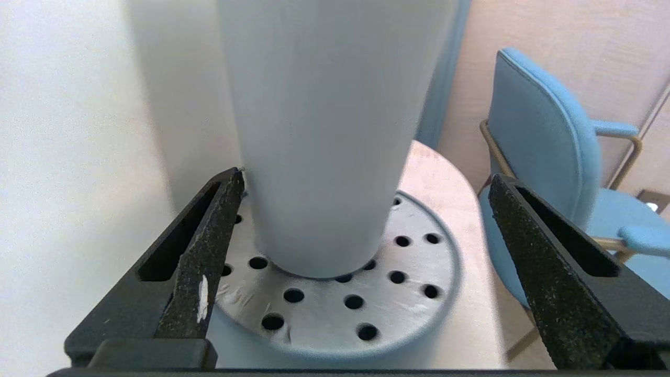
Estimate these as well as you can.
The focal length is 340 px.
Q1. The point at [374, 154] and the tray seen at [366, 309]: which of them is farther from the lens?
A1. The tray seen at [366, 309]

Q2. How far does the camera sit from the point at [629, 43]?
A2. ~0.838 meters

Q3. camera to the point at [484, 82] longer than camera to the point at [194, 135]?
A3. Yep

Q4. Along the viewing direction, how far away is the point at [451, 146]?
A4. ~1.087 meters

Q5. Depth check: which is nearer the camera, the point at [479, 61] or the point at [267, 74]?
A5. The point at [267, 74]

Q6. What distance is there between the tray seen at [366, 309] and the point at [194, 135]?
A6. ~0.106 meters

